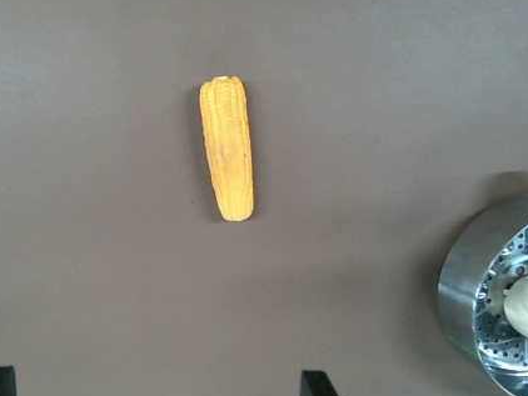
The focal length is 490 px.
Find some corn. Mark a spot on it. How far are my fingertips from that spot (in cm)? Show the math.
Where the fingertips would meet: at (162, 381), depth ≈ 16.4 cm
Corn: at (223, 100), depth ≈ 50.1 cm
Forward = object depth - fingertip depth = 50.1 - 16.4 = 33.7 cm
Right of the fingertips ≈ 4.0 cm
Down from the fingertips ≈ -16.9 cm
Total distance = √(forward² + right² + down²) = √(33.7² + 4.0² + (-16.9)²) = 37.9 cm
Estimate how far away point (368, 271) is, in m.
0.58
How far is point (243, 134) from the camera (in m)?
0.51
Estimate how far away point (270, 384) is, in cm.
60.6
